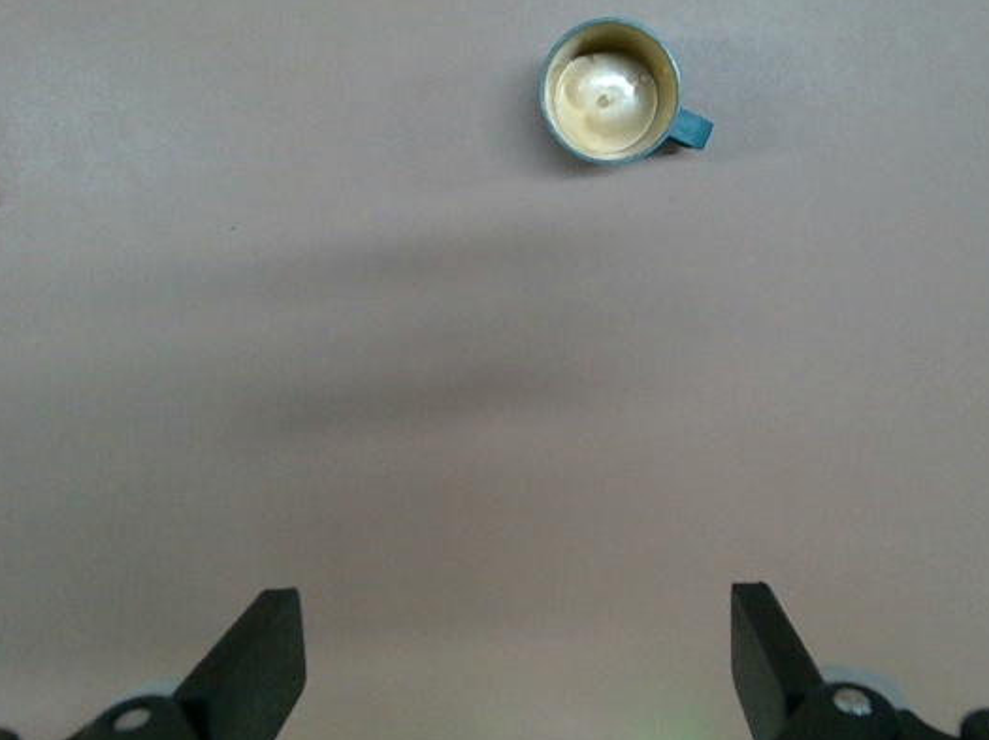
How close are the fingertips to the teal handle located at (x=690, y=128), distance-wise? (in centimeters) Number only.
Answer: 38.6
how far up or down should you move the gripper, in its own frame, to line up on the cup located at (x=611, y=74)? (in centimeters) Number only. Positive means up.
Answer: 19.6
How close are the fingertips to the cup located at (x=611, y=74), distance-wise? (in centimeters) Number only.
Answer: 41.3
